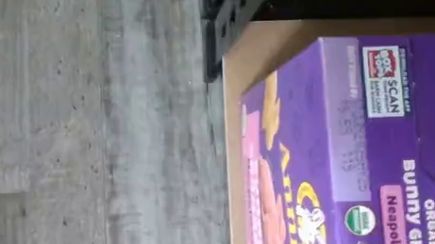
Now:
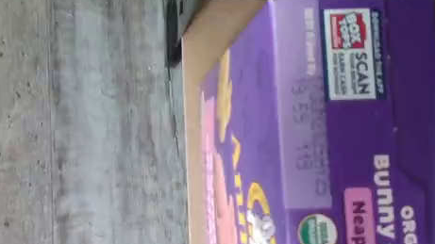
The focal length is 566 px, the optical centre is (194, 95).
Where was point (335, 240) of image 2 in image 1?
[374, 225]
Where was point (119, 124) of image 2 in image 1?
[163, 134]
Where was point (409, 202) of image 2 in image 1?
[430, 196]
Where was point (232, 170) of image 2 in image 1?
[281, 172]
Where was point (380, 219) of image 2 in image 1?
[409, 209]
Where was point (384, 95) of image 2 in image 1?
[410, 113]
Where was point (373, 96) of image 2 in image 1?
[402, 114]
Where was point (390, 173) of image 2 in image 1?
[415, 174]
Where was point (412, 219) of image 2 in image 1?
[433, 209]
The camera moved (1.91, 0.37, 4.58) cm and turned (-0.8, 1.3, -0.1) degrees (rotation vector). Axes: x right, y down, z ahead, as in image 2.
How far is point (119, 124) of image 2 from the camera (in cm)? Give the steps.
Match in image 1: (163, 134)
Lens distortion: small
With the camera's turn undone = (163, 134) rotated by (0.8, -1.3, 0.1) degrees = (150, 126)
Disparity in x = 150 - 119 = 31 px
Pixels from centre = 150 - 194 = -44 px
Depth = (focal length * move right - pixels from centre * move ahead) / disparity = (566 * 1.91 - (-44) * 4.58) / 31 = (1081.06 - (-201.52)) / 31 = 1282.58 / 31 = 41.4 cm
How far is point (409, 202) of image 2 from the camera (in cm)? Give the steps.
Match in image 1: (430, 196)
Lens distortion: small
With the camera's turn undone = (430, 196) rotated by (0.8, -1.3, 0.1) degrees = (414, 187)
Disparity in y = 187 - 202 = -15 px
Pixels from centre = 187 - 95 = 92 px
Depth = (focal length * move down - pixels from centre * move ahead) / disparity = (566 * 0.37 - 92 * 4.58) / (-15) = (209.42 - 421.36) / (-15) = -211.94 / (-15) = 14.1 cm
